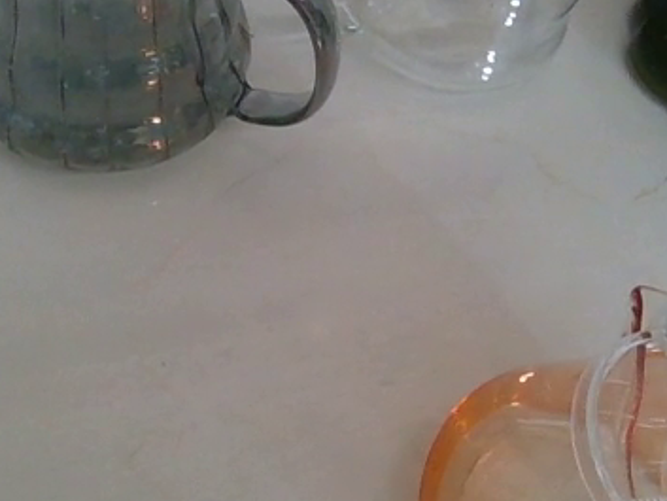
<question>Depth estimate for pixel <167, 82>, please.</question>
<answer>22.8 cm</answer>
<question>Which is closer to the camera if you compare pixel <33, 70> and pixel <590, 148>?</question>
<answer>Pixel <33, 70></answer>
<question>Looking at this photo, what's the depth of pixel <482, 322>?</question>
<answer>26.8 cm</answer>
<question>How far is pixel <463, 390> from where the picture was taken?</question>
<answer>25.5 cm</answer>
